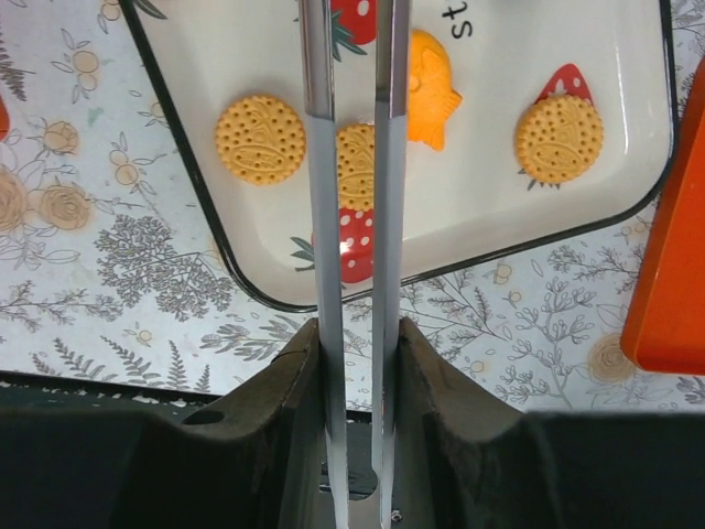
From the round cookie at x=355, y=165 to pixel x=676, y=391 it is 0.284 metres.
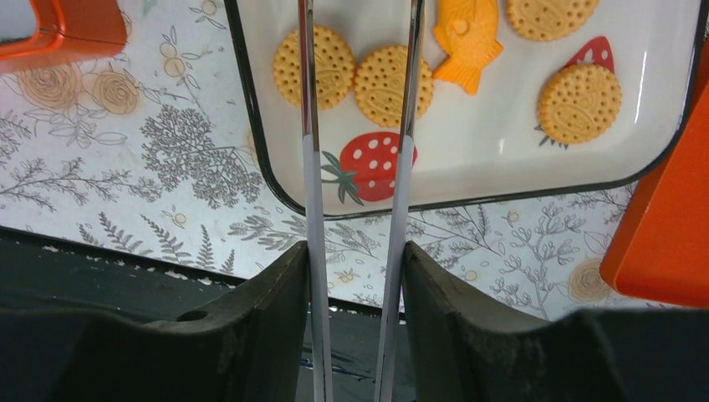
From the cookies at x=393, y=84 to the white tray at x=502, y=167 it is 0.096 metres.
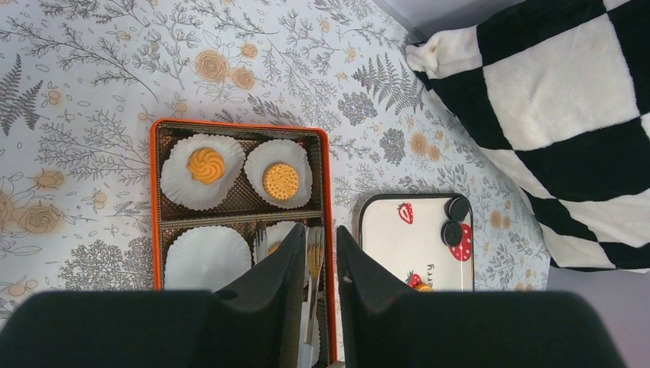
From the bench at x=92, y=69 to the white tray at x=399, y=245 it is 0.474 metres.
